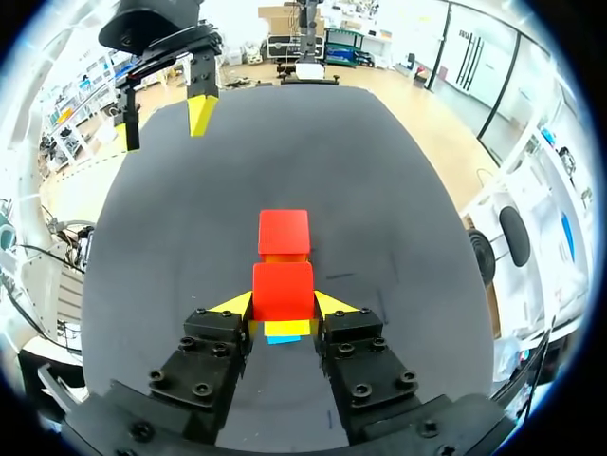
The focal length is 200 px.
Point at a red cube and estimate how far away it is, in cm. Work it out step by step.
Location: (283, 285)
Edges: (252, 291), (313, 291)
Size in pixels = 313 − 252 = 61 px
True size ≈ 3.0 cm
Distance = focal length × true size ÷ size in pixels = 200 × 3.0 ÷ 61 = 9.8 cm
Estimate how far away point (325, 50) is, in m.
2.554
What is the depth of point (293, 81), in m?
1.925
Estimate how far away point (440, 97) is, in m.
2.487
